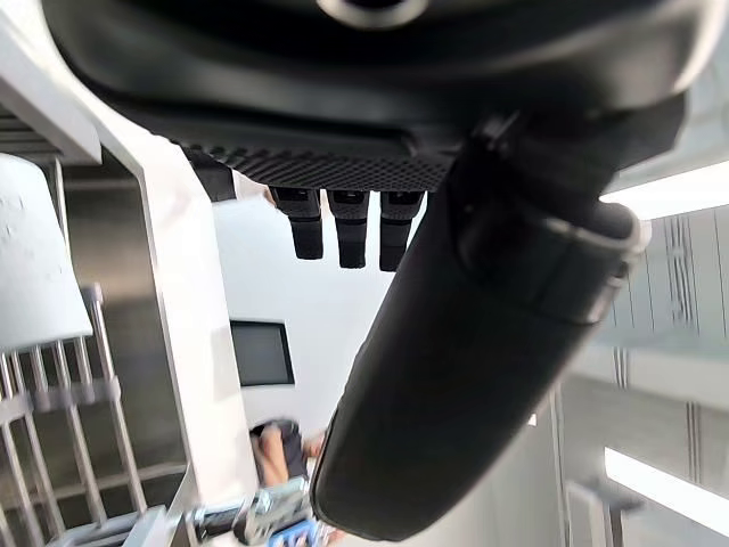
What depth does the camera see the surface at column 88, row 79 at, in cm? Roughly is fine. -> 5 cm.
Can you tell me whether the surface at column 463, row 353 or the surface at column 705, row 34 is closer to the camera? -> The surface at column 705, row 34.
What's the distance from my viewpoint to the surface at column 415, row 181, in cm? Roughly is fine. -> 8 cm.
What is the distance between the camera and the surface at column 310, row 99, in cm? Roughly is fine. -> 5 cm.
